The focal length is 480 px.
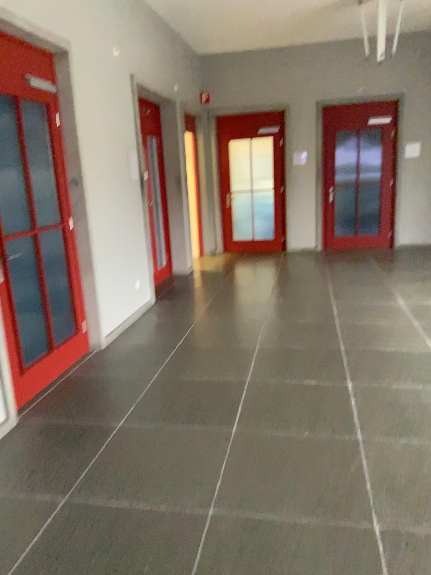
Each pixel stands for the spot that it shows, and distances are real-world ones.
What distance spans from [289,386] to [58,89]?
2.72m

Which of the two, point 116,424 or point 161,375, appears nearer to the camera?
point 116,424

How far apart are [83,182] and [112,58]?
4.82 ft

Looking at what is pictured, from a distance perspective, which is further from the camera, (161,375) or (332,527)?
(161,375)

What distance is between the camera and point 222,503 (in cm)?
211

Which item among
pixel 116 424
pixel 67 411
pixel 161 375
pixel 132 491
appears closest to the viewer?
pixel 132 491

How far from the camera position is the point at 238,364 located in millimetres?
3678

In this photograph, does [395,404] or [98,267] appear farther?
[98,267]

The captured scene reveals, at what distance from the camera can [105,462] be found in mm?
2457

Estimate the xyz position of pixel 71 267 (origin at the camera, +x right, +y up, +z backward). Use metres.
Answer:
(-1.14, 0.11, -3.81)

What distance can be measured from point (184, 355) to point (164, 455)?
1.46 metres

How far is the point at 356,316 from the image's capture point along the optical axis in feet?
15.4

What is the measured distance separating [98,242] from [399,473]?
298cm

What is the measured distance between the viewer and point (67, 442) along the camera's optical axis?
266cm

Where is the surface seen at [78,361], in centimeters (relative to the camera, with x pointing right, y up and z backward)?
(-110, -65, -386)

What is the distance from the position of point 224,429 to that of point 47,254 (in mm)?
1972

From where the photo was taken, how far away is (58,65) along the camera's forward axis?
3.49 m

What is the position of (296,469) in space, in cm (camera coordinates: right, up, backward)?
(40, -92, -233)

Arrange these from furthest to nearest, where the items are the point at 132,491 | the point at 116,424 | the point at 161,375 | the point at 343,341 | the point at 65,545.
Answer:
the point at 343,341 > the point at 161,375 > the point at 116,424 > the point at 132,491 > the point at 65,545

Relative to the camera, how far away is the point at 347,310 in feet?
16.1

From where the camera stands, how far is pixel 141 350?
4.09 m

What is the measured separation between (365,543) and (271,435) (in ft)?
2.76

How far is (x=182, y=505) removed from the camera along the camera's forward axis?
211 centimetres
